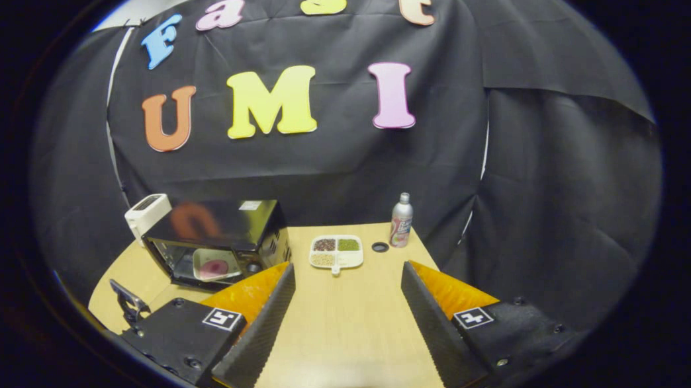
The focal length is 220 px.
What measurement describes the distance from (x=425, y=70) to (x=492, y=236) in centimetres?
80.6

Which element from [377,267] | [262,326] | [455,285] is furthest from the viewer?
[377,267]

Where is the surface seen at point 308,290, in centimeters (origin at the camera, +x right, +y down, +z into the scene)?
(-9.1, 27.5, 47.2)

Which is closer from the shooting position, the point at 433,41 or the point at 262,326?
the point at 262,326

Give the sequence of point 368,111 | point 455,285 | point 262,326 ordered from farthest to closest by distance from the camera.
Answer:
1. point 368,111
2. point 455,285
3. point 262,326

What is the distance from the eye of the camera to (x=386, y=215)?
0.852 meters

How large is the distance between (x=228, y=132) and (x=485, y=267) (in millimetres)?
1226

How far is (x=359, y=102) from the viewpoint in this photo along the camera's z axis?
680 millimetres

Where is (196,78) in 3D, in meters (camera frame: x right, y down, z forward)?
(-0.579, -0.492, 0.533)

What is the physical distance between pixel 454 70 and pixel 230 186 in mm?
1046

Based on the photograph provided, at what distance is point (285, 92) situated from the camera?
25.53 inches

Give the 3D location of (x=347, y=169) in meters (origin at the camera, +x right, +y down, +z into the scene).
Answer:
(0.009, -0.101, 0.767)

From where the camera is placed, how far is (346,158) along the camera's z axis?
752 mm

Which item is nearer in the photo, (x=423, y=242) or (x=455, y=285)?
(x=455, y=285)

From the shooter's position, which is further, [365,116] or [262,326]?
[365,116]

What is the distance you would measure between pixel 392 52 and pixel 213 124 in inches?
29.37

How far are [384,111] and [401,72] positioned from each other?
0.632ft

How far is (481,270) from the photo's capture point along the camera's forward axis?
2.454ft

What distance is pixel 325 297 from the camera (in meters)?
0.450

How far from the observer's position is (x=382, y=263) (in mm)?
560

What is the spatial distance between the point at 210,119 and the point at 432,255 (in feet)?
3.976

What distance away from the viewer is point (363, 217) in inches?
33.42

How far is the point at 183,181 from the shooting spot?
2.282ft
